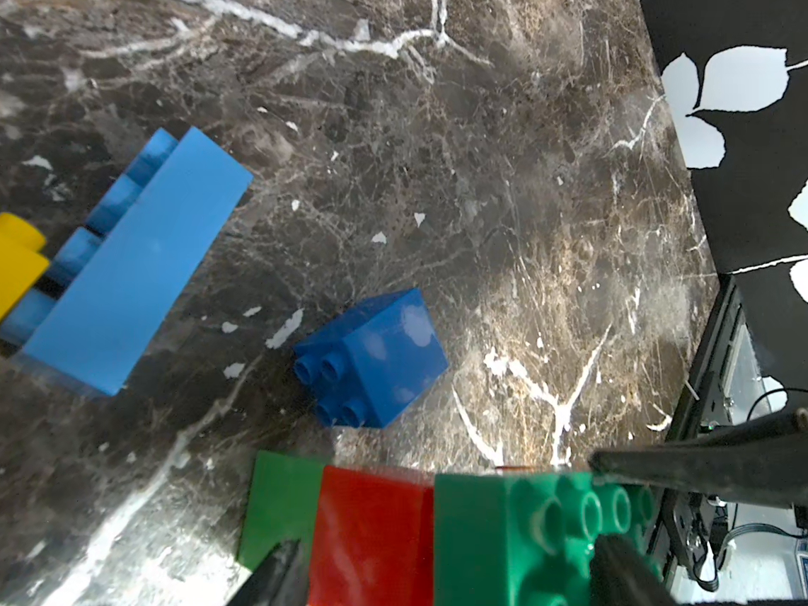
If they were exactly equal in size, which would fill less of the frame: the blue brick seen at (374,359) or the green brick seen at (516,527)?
the blue brick
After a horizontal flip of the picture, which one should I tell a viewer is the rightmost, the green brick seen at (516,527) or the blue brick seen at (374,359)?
the blue brick
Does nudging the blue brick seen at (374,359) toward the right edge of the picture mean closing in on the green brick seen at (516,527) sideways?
yes
